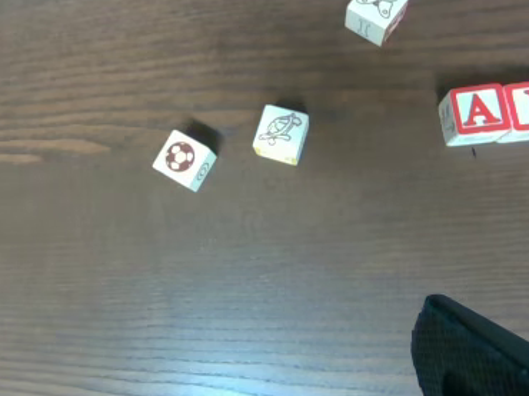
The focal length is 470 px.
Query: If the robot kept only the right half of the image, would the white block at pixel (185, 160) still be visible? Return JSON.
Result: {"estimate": "no"}
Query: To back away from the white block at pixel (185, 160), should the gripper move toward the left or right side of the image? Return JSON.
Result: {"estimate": "right"}
